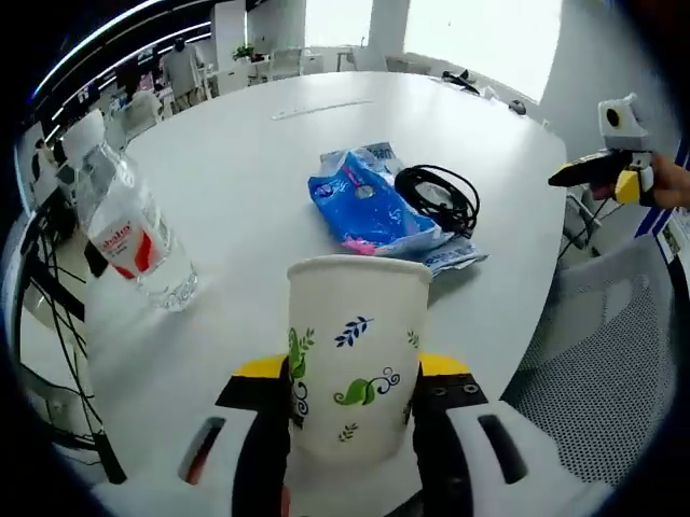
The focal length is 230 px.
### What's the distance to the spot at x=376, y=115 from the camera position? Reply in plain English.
Maybe 451 mm.

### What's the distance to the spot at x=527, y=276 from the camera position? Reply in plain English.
Maybe 209 mm.

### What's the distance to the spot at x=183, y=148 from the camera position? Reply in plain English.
Maybe 358 mm.

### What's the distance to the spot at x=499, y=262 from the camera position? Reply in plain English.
Maybe 219 mm.

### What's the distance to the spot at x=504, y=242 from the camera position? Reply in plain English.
Maybe 237 mm.

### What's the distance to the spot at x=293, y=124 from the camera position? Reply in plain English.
Maybe 397 mm.

